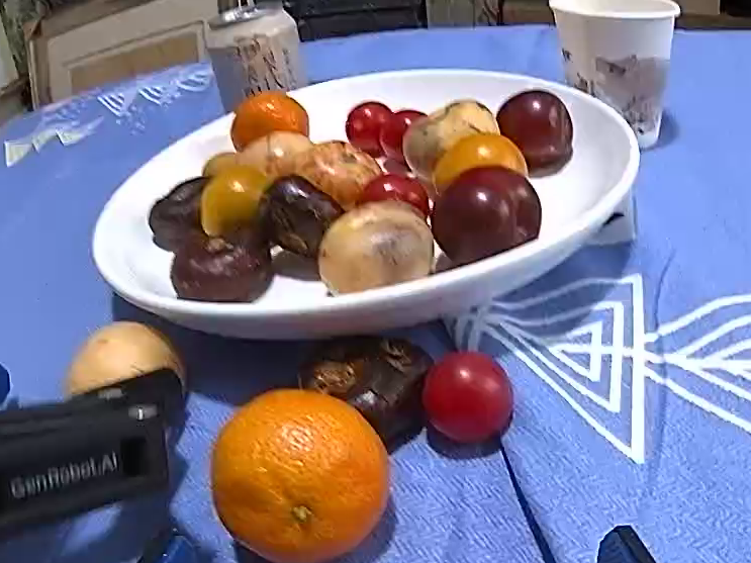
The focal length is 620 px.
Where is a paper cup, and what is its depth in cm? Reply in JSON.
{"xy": [617, 35], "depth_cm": 27.4}
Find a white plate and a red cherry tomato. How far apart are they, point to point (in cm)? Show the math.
White plate: pixel (342, 314), depth ≈ 18.7 cm
Red cherry tomato: pixel (465, 391), depth ≈ 18.1 cm
Offset across the image ≈ 4.3 cm
Depth offset = 18.7 - 18.1 = 0.6 cm
Straight-line distance = √(offset across the image² + depth offset²) = √(4.3² + 0.6²) = 4.3 cm
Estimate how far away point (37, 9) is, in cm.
130.0
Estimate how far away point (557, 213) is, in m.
0.260
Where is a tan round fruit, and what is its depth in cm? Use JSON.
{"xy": [122, 351], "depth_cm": 20.3}
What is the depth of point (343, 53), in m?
0.516
